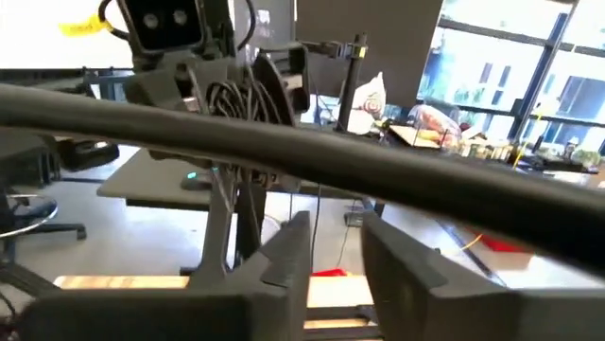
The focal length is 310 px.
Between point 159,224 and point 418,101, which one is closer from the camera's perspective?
point 159,224

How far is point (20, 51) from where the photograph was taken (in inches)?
75.77

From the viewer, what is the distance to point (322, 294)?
748mm

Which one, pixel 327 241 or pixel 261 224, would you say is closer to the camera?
pixel 261 224

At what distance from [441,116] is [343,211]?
1130mm

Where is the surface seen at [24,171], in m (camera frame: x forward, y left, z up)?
(2.206, 2.083, -0.005)

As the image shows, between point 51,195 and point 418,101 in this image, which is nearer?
point 51,195

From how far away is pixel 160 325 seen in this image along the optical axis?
0.035 m

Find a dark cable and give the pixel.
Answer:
(312, 155)

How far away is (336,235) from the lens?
7.828 feet

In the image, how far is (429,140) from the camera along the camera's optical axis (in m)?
2.129

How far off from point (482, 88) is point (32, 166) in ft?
14.387

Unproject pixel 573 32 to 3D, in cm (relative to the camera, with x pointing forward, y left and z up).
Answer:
(333.6, -292.7, 152.9)

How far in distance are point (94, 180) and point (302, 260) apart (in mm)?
3040

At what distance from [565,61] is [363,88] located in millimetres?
2481

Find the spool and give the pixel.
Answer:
(252, 95)

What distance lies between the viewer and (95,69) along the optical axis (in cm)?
236.6

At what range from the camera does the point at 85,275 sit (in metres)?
1.636

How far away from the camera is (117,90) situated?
2.635 meters
